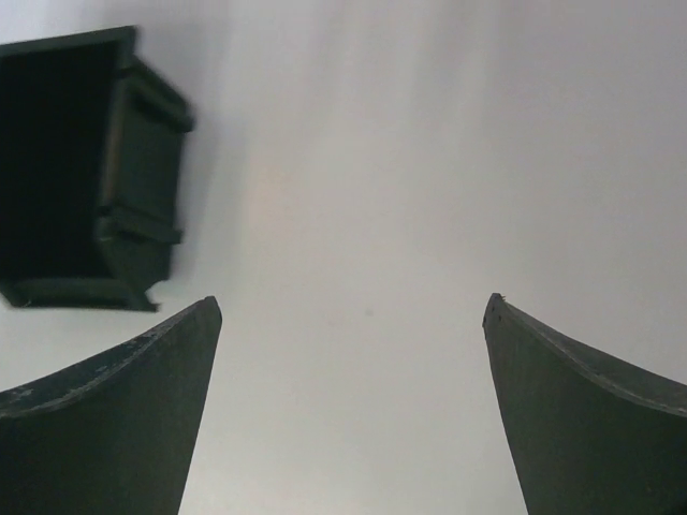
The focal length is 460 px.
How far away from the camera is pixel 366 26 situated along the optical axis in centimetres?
33.3

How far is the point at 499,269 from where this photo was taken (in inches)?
11.03

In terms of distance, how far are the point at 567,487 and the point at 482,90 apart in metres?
0.27

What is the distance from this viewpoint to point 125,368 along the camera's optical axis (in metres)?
0.09

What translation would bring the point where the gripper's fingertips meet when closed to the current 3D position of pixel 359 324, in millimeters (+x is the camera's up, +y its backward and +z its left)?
(-26, -146, -7)

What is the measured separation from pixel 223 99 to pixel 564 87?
0.24 meters

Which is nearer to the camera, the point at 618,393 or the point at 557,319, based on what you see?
the point at 618,393

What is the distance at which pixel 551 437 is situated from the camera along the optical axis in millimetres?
98

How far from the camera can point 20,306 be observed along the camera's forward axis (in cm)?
32.7

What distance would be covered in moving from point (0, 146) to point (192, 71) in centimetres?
14.3

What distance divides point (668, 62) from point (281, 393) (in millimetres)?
319

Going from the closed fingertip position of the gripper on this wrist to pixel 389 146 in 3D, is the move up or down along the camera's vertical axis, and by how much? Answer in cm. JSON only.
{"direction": "up", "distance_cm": 9.2}

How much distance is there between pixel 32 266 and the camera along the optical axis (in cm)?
32.3

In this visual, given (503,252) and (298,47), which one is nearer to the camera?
(503,252)

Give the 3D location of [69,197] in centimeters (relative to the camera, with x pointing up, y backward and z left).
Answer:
(4.5, -35.0, 20.5)

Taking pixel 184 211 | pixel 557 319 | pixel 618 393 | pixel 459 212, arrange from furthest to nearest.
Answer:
pixel 184 211
pixel 459 212
pixel 557 319
pixel 618 393

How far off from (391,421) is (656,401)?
22.6 cm

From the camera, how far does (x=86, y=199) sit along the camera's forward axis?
349 millimetres

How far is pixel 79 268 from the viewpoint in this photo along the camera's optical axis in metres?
0.31

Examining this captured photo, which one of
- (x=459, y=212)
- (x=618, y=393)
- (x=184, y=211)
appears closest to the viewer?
(x=618, y=393)

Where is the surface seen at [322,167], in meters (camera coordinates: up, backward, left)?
(0.062, -0.321, 0.014)

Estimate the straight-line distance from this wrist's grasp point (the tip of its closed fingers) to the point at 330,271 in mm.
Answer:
158

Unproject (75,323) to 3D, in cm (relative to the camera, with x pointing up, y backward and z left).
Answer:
(-4.9, -35.0, 20.0)

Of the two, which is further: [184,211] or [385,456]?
[184,211]

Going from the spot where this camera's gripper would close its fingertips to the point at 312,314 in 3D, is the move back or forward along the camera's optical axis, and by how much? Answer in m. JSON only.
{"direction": "forward", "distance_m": 0.155}

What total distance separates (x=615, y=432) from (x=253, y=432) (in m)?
0.26

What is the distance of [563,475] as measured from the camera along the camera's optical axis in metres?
0.09
